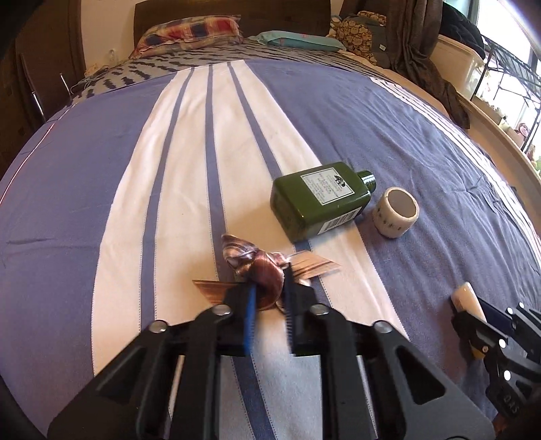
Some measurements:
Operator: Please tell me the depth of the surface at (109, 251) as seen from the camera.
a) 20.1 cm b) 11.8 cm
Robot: b)
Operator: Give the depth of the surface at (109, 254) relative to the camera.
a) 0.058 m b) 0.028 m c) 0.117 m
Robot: c)
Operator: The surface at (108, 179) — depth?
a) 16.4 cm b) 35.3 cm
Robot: a)
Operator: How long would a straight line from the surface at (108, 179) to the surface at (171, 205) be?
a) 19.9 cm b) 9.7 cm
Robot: b)
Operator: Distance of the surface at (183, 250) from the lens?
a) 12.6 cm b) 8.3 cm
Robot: a)
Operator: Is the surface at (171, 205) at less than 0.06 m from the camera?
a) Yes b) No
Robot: b)
